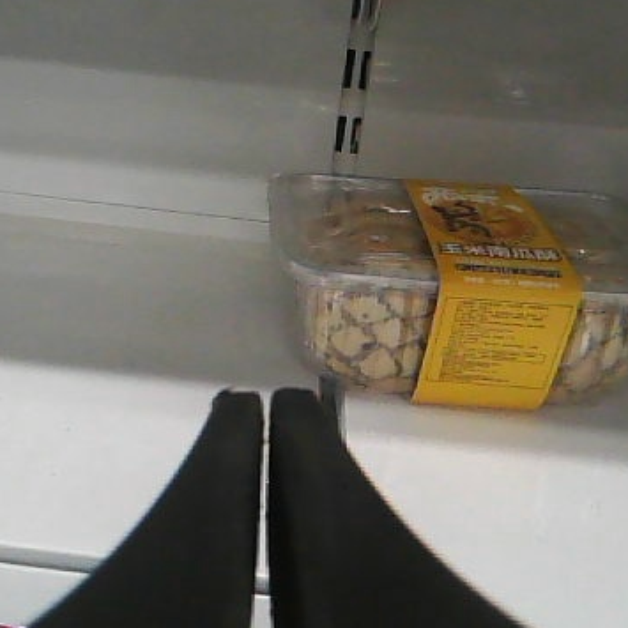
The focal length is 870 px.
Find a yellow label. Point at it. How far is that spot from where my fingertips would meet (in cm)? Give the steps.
Where the fingertips would meet: at (263, 455), depth ≈ 12.0 cm
Yellow label: at (478, 291), depth ≈ 44.9 cm
Ahead = object depth - fingertip depth = 44.9 - 12.0 = 32.9 cm
Right of the fingertips ≈ 11.0 cm
Down from the fingertips ≈ -0.2 cm
Straight-line distance = √(ahead² + right² + down²) = √(32.9² + 11.0² + (-0.2)²) = 34.7 cm
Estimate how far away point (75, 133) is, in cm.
67.3
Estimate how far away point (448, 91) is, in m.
0.630
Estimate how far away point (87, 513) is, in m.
0.401
